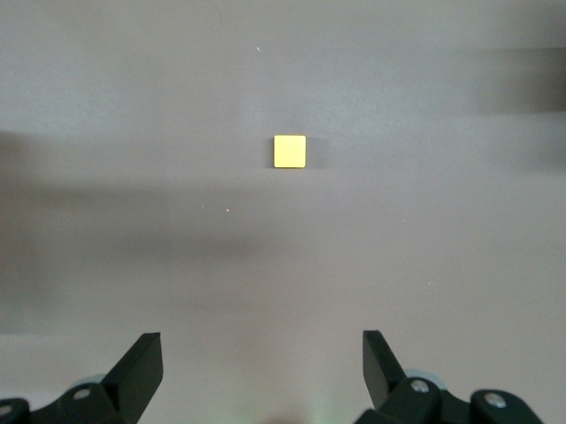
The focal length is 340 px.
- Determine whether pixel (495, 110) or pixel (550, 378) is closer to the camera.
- Pixel (495, 110)
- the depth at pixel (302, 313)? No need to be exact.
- 643 mm
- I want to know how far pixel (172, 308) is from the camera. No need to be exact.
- 648 mm
